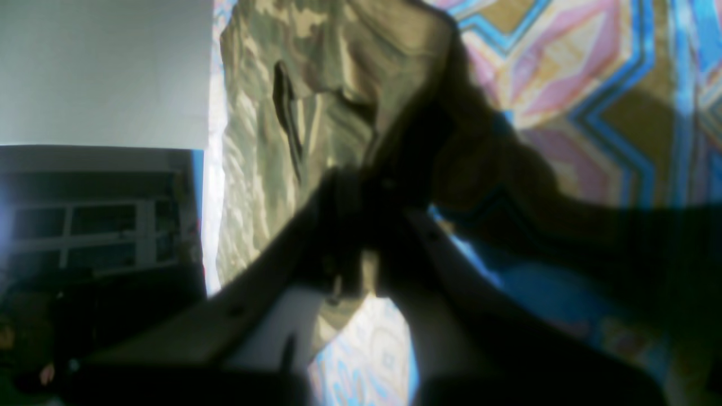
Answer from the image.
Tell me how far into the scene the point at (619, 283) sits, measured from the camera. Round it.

0.08 metres

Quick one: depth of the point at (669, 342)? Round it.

0.07 metres

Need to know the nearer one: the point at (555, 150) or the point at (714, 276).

the point at (714, 276)

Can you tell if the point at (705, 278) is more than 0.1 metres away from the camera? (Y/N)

N

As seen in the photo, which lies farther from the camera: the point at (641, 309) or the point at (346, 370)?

the point at (346, 370)

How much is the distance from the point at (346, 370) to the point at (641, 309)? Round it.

0.17 metres

